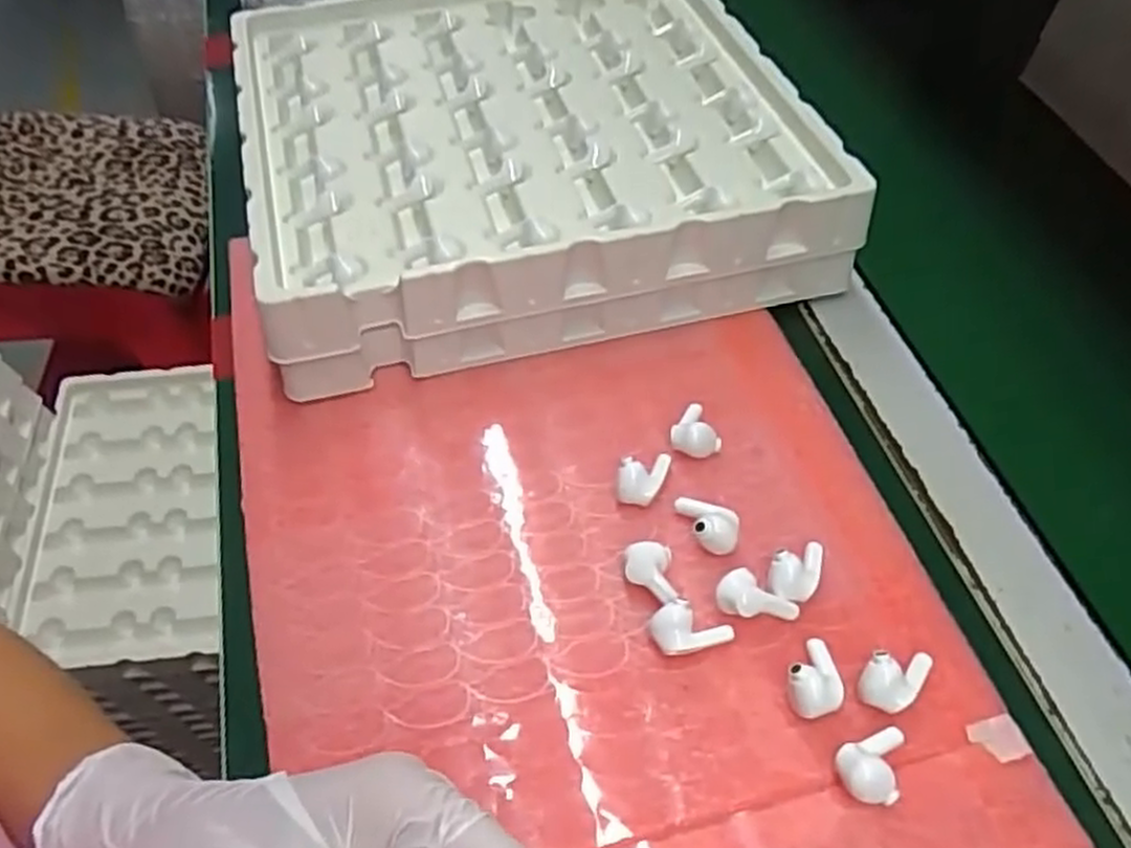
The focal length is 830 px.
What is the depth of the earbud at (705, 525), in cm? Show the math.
Edge pixels: (676, 513), (735, 513)
True span ≈ 2.4 cm
Span in pixels = 735 - 676 = 59 px
Distance = focal length · true span / span in pixels = 830 · 2.4 / 59 = 33.8 cm
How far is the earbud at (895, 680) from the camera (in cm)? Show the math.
Edge pixels: (858, 679), (928, 679)
True span ≈ 2.5 cm
Span in pixels = 928 - 858 = 70 px
Distance = focal length · true span / span in pixels = 830 · 2.5 / 70 = 29.6 cm
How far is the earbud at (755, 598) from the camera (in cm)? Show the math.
Edge pixels: (726, 573), (793, 621)
True span ≈ 3.1 cm
Span in pixels = √((793 - 726)² + (621 - 573)²) = 82 px
Distance = focal length · true span / span in pixels = 830 · 3.1 / 82 = 31.4 cm
